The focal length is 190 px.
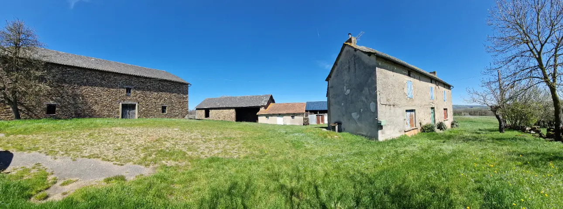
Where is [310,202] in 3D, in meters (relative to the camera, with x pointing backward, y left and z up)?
(-3.80, -0.60, -1.97)

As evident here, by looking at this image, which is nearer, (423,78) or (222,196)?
(222,196)

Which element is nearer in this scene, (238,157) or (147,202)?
(147,202)

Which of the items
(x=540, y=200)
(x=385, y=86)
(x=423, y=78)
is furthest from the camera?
(x=423, y=78)

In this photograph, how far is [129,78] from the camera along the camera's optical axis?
72.4 feet

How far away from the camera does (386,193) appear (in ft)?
13.2

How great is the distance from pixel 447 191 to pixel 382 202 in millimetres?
1652

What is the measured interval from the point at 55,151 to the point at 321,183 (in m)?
10.1

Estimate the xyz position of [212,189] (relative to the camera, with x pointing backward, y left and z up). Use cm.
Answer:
(-435, 159, -197)

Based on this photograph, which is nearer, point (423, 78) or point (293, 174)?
point (293, 174)

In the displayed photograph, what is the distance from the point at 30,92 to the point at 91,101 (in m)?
4.53

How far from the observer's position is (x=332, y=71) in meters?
15.7

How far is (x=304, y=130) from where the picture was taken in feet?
51.4

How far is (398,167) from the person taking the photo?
566cm

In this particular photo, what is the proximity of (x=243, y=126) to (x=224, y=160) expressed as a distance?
12207 millimetres

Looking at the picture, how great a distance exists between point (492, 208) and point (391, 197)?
62.2 inches

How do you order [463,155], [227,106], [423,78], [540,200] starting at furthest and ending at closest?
1. [227,106]
2. [423,78]
3. [463,155]
4. [540,200]

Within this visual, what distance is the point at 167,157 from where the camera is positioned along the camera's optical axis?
7.29 m

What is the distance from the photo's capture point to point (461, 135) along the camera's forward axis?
12.8m

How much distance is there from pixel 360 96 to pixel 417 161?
22.0 feet

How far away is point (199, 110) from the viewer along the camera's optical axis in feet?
125

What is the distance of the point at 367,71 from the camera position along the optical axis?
1199 centimetres

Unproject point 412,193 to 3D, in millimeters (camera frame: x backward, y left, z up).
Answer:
(-3961, -2766, -1882)
